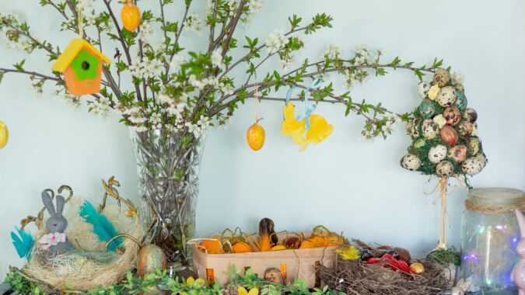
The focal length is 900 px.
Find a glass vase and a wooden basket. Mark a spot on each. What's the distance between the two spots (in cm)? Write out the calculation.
Glass vase: at (169, 189), depth ≈ 152.1 cm
Wooden basket: at (264, 262), depth ≈ 147.9 cm
Offset in the image plane ≈ 20.0 cm
Depth offset = 152.1 - 147.9 = 4.2 cm
Distance = √(offset in the image plane² + depth offset²) = √(20.0² + 4.2²) = 20.4 cm
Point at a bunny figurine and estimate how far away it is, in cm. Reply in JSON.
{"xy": [55, 227], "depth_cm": 148.9}
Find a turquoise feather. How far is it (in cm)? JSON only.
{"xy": [100, 225], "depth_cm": 154.1}
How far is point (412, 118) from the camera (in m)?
1.549
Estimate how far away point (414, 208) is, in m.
1.653
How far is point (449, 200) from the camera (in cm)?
163.1
